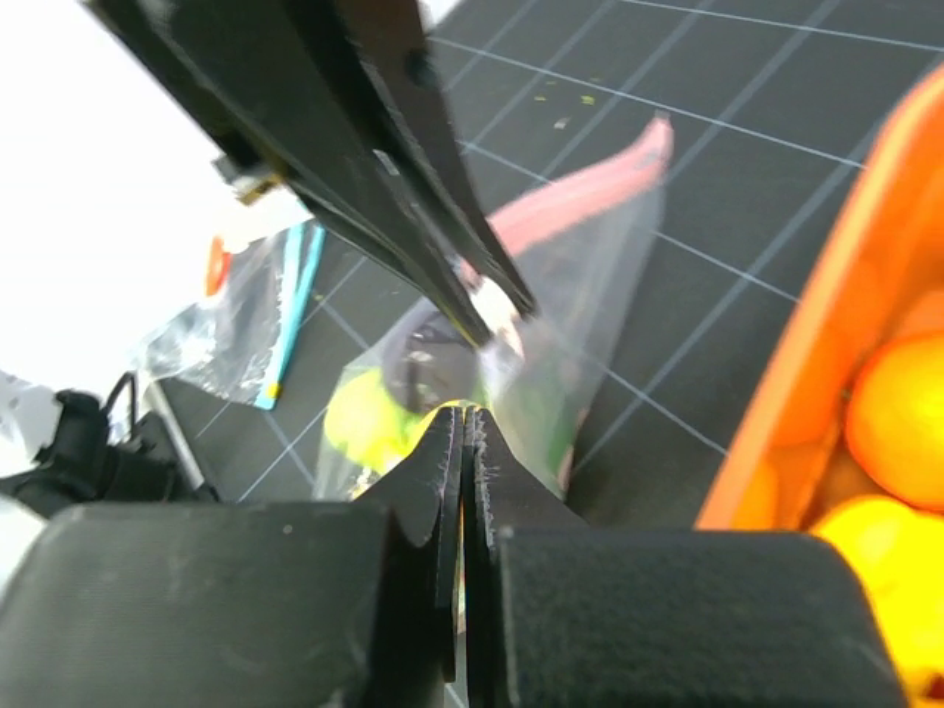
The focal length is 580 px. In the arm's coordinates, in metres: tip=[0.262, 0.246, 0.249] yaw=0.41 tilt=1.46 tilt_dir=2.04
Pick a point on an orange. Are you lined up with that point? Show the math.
Orange: at (896, 406)
Where the gripper would land if lowered vertically: (644, 587)
Error right in the picture: about 0.126 m
Error up in the picture: about 0.042 m
Picture right, in the arm's axes = (cos(yaw), sin(yaw)) = (cos(0.41), sin(0.41)) = (0.917, 0.399)
Picture up, in the arm's axes = (-sin(yaw), cos(yaw)) = (-0.399, 0.917)
Move = error right * picture right + error up * picture up = 0.126 * (0.917, 0.399) + 0.042 * (-0.399, 0.917) = (0.099, 0.089) m
Target = tip + move = (0.262, 0.246) + (0.099, 0.089) = (0.361, 0.335) m
Distance to move = sqrt(0.099^2 + 0.089^2) = 0.133 m
Lined up (within 0.02 m)? 0.133 >= 0.02, so no
